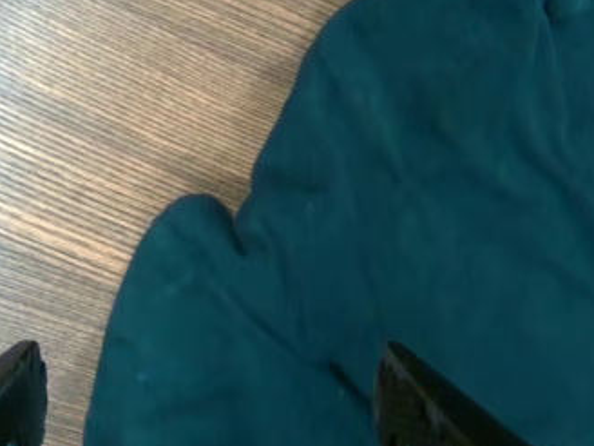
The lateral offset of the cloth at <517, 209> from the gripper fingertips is 5 in to the right.
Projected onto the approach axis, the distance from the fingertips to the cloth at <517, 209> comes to 6 in.
